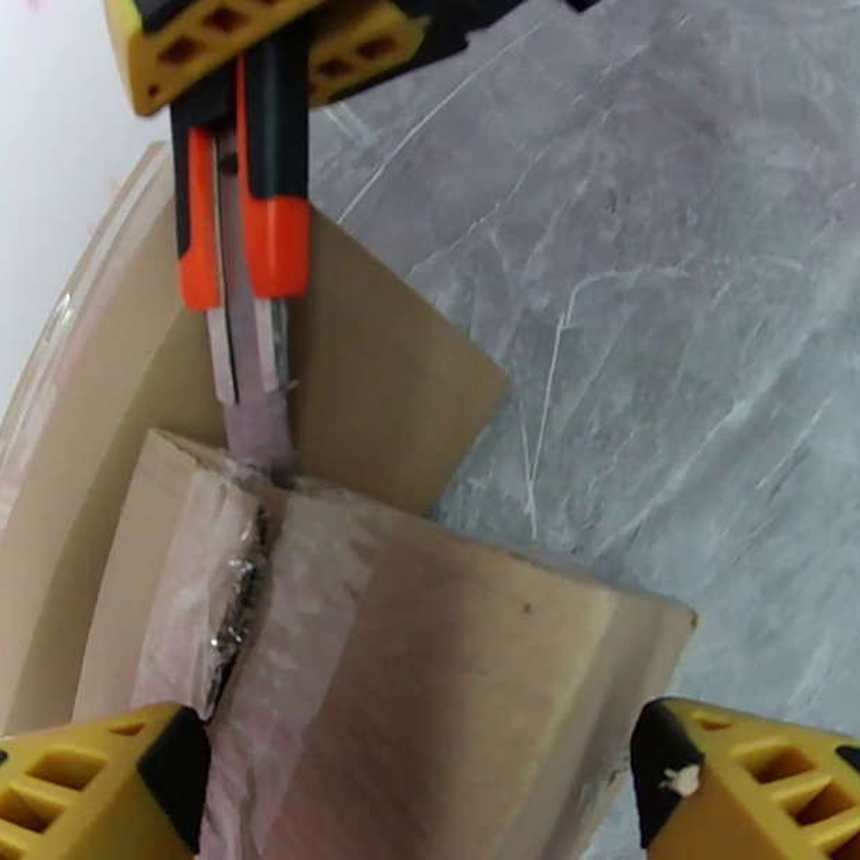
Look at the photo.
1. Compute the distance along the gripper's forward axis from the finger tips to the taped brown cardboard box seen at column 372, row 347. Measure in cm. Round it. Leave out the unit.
16
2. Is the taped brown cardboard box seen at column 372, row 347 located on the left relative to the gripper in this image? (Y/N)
Y
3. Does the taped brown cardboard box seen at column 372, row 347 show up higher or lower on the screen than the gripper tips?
higher
